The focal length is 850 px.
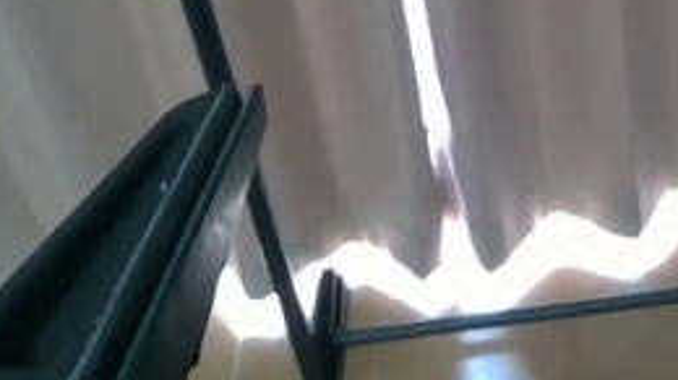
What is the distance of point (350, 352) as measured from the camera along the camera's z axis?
107.4cm

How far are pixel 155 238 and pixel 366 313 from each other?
3.189 feet

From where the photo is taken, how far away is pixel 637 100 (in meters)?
0.957

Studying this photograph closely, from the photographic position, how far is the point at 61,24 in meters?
0.949

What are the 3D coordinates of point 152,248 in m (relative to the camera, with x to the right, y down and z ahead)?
(-0.032, 0.010, 0.159)

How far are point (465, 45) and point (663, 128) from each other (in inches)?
11.15

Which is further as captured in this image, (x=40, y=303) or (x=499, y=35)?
(x=499, y=35)

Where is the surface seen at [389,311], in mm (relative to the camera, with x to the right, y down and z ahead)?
(68, 154, 1112)

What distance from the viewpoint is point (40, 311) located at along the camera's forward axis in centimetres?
14.8

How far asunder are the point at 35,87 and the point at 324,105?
1.008ft

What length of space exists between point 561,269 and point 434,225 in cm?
18.0

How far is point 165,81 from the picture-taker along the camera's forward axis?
102.4 centimetres

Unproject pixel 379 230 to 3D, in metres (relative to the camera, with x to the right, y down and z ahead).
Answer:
(0.055, 0.050, 1.111)

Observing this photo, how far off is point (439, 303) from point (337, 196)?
189 millimetres

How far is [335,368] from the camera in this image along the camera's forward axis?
1036mm

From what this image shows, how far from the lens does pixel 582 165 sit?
1.028 metres

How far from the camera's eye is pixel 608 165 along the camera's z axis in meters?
1.014

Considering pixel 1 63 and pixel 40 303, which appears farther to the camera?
pixel 1 63

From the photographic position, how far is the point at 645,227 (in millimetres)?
1067

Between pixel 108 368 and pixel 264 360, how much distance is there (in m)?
0.967
